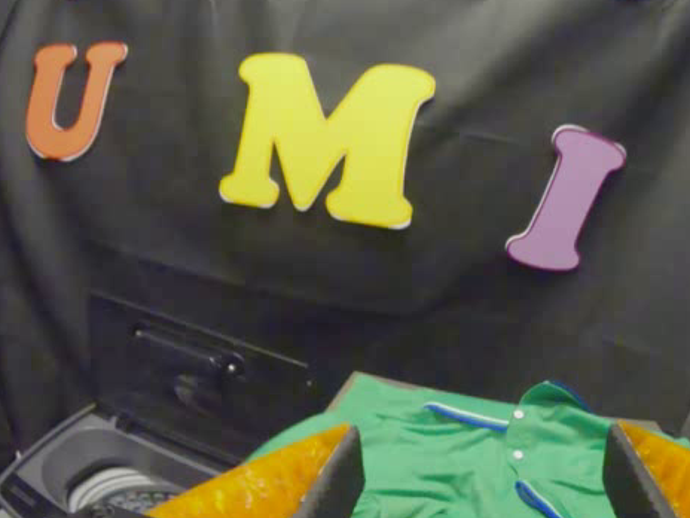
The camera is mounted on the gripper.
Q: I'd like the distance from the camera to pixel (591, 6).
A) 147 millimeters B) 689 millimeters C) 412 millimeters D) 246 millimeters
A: B
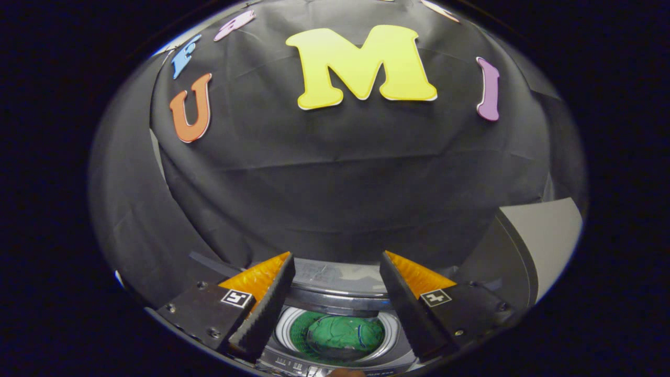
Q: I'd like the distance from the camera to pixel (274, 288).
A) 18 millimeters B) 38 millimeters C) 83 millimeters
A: C
